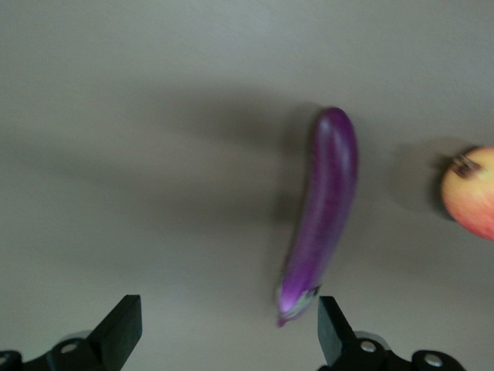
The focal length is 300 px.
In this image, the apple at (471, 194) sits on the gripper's right.
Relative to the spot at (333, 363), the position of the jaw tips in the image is higher.
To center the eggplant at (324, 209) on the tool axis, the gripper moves 7.7 centimeters right and 3.4 centimeters up.
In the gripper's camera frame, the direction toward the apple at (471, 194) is up.
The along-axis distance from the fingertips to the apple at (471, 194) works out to 9.2 centimeters.
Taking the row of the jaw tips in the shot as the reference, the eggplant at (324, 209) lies above it.
